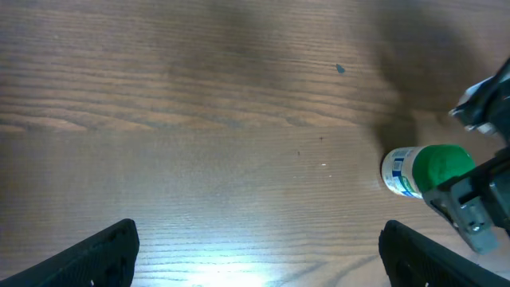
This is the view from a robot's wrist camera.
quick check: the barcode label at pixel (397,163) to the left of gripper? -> Nope.
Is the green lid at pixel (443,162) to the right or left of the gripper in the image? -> Right.
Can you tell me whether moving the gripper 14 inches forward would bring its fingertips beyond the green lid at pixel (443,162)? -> Yep.
